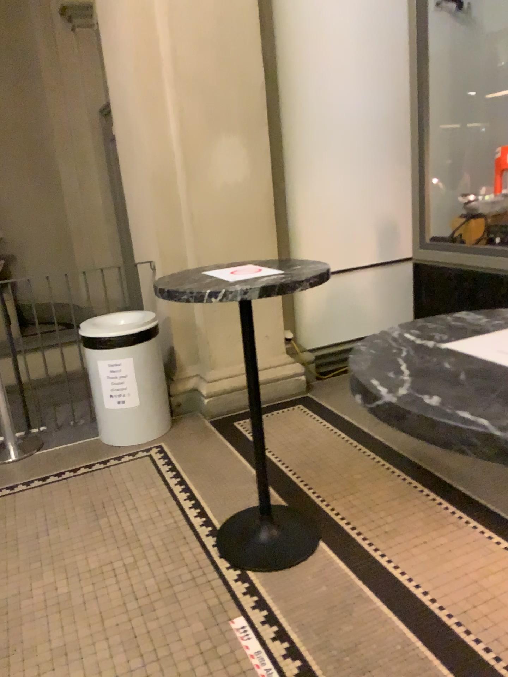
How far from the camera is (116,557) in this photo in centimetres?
227

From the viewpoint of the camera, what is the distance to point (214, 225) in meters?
3.42

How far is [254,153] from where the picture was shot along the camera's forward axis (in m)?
3.42

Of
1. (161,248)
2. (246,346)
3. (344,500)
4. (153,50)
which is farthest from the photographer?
(161,248)

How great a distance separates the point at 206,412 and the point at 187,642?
6.17ft

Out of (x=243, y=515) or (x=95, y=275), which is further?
(x=95, y=275)

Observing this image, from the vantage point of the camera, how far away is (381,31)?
3.93 metres

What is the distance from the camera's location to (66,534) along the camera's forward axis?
8.07 feet

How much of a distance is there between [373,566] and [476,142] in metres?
3.60

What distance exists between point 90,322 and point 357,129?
91.5 inches

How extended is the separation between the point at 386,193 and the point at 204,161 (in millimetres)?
1575

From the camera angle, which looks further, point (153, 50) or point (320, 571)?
point (153, 50)

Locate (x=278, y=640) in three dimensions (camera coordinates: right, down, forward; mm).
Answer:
(80, 990, 1782)

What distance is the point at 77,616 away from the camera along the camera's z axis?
1.97 metres

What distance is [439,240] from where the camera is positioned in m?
3.03

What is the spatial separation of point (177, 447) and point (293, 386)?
948 mm

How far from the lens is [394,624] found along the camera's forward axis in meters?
1.81

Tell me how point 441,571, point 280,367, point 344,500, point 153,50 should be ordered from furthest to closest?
point 280,367 → point 153,50 → point 344,500 → point 441,571

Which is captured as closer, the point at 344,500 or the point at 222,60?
the point at 344,500

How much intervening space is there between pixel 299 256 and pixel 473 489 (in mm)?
2131

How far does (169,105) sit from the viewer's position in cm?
316

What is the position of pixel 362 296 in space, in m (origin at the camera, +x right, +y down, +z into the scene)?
(0.84, -0.27, 4.28)

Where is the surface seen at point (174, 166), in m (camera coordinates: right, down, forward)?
(-0.46, -0.96, 3.26)
